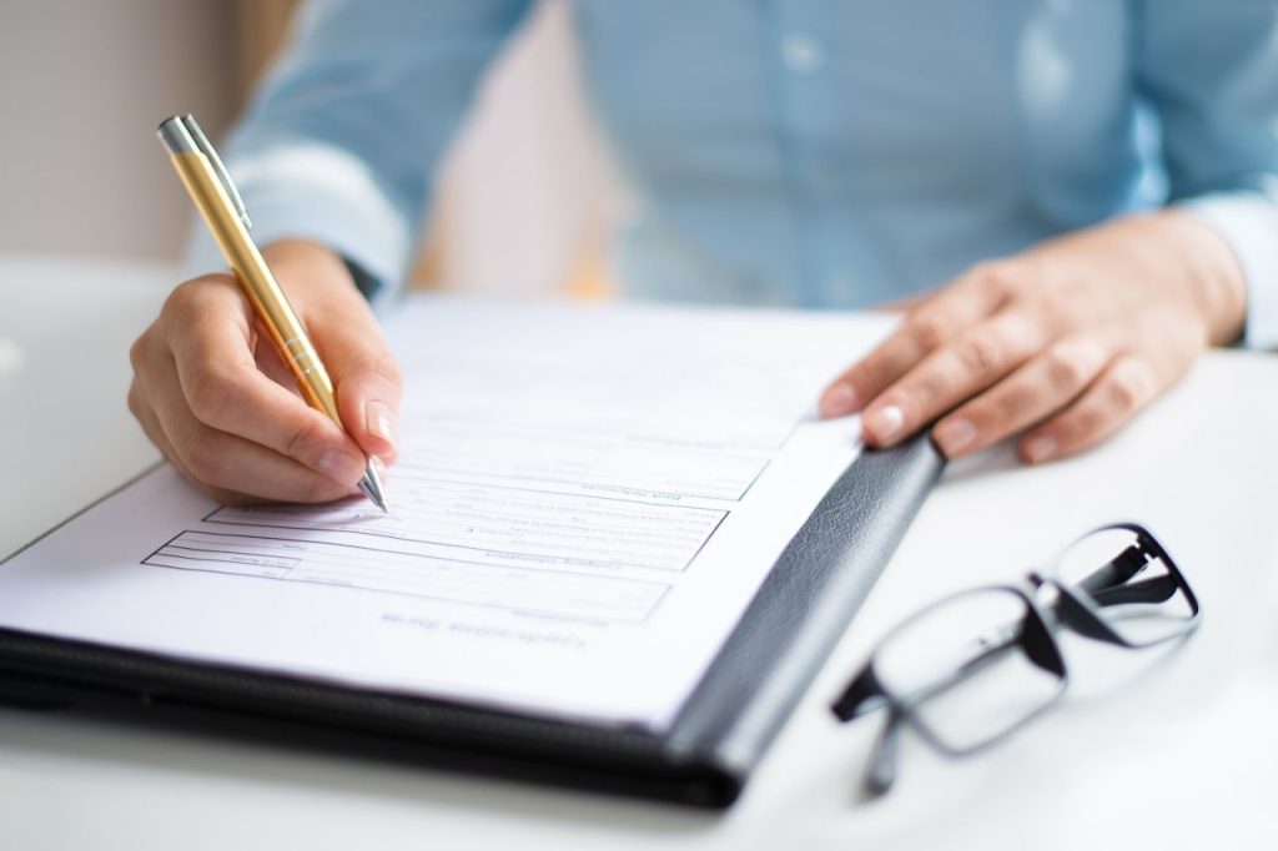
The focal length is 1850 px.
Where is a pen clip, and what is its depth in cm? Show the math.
Pixel: (216, 166)
Endpoints: (185, 115), (252, 228)
Size in pixels = √((252 − 185)² + (228 − 115)²) = 131 px
Actual size ≈ 4.2 cm
Depth = focal length × actual size ÷ size in pixels = 1850 × 4.2 ÷ 131 = 59.3 cm
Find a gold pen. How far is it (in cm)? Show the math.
Pixel: (255, 268)
Endpoints: (170, 119), (385, 510)
Size in pixels = √((385 − 170)² + (510 − 119)²) = 446 px
Actual size ≈ 14.3 cm
Depth = focal length × actual size ÷ size in pixels = 1850 × 14.3 ÷ 446 = 59.3 cm
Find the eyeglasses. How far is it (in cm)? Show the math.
Pixel: (1015, 645)
Endpoints: (841, 720), (1173, 564)
Size in pixels = √((1173 − 841)² + (720 − 564)²) = 367 px
Actual size ≈ 10.2 cm
Depth = focal length × actual size ÷ size in pixels = 1850 × 10.2 ÷ 367 = 51.4 cm
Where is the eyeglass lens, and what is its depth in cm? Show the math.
Pixel: (970, 668)
Endpoints: (879, 678), (1058, 656)
Size in pixels = √((1058 − 879)² + (678 − 656)²) = 180 px
Actual size ≈ 5.0 cm
Depth = focal length × actual size ÷ size in pixels = 1850 × 5.0 ÷ 180 = 51.4 cm
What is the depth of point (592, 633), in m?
0.508
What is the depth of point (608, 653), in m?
0.499
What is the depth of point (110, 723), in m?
0.513
